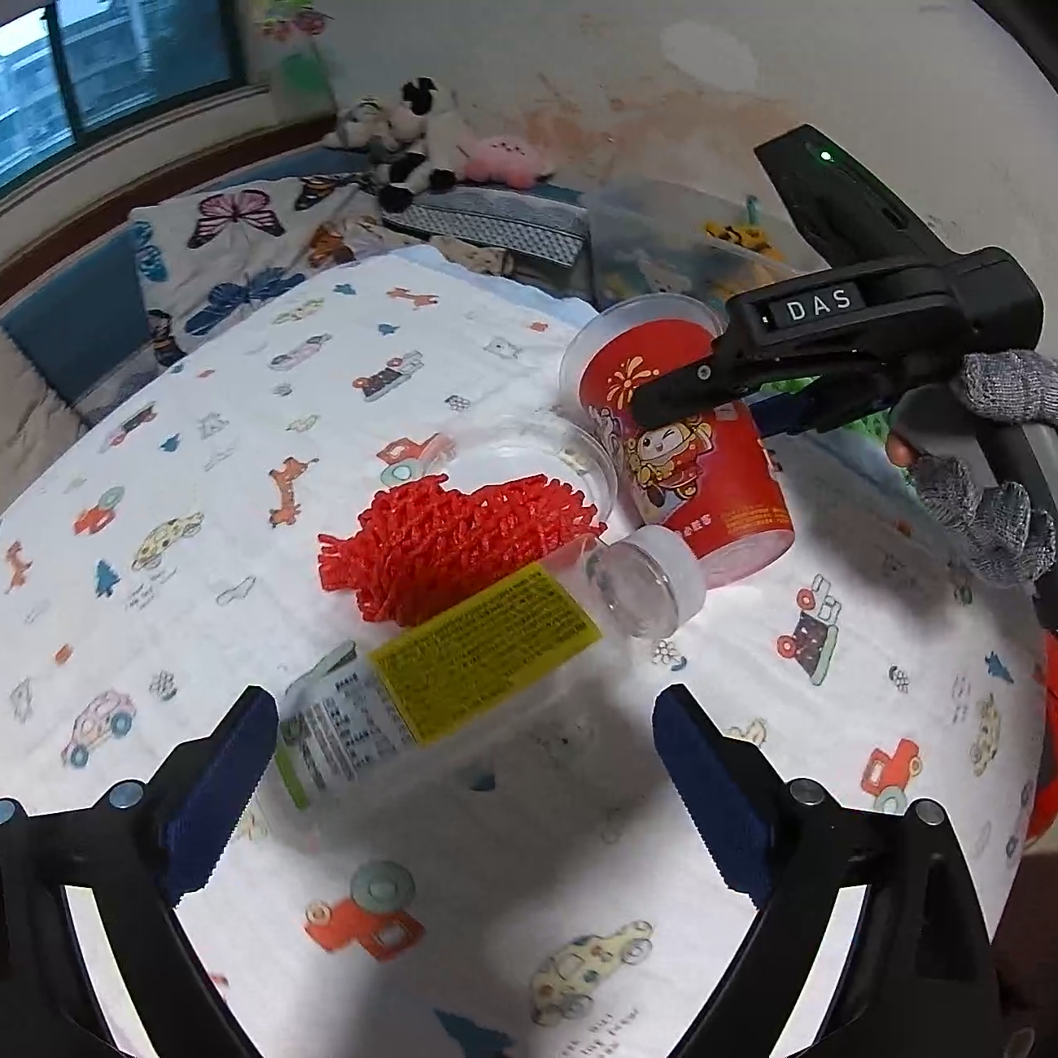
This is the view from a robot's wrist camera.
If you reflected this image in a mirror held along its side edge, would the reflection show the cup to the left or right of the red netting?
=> Left
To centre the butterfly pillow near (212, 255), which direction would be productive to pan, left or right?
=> Left
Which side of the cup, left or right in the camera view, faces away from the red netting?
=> Right
